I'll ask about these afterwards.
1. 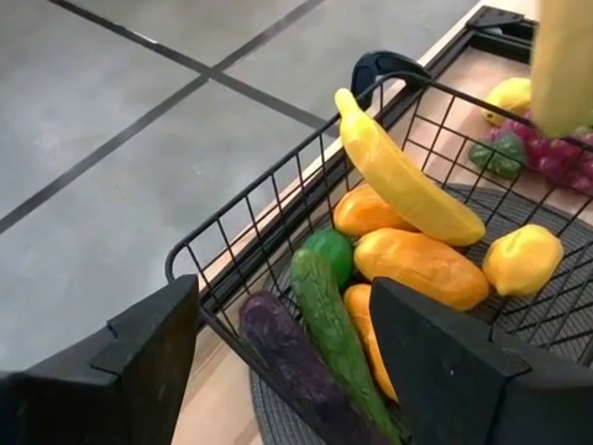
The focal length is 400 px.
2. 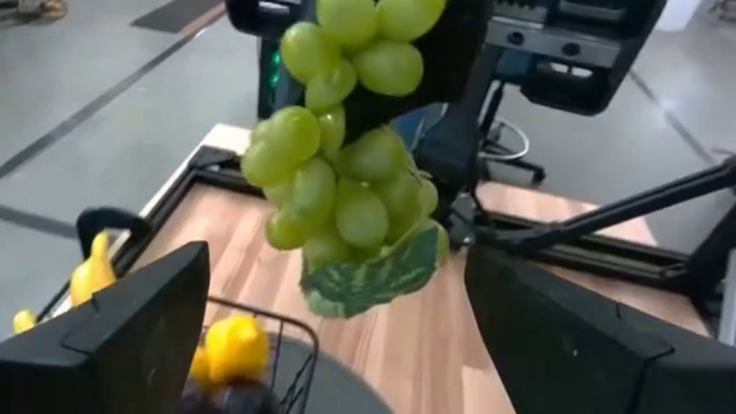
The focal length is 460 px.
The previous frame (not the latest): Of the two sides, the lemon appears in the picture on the right.
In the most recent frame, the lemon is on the left.
